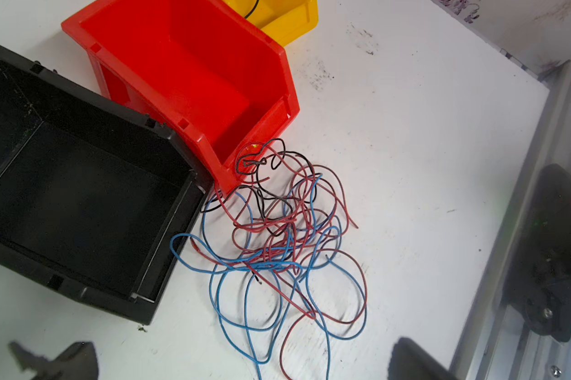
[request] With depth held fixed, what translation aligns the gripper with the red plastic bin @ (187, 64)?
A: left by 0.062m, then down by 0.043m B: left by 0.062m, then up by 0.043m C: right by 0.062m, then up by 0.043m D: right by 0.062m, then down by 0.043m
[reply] B
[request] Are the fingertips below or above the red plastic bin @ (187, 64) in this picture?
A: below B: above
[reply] A
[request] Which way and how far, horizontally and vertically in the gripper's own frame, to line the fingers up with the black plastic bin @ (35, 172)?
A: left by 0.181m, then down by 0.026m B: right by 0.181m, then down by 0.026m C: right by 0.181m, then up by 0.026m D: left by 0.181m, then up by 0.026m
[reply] A
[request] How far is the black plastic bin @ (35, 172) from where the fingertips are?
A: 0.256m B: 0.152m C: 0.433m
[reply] A
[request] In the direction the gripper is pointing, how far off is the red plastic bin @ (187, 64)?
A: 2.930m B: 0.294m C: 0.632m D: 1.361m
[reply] B
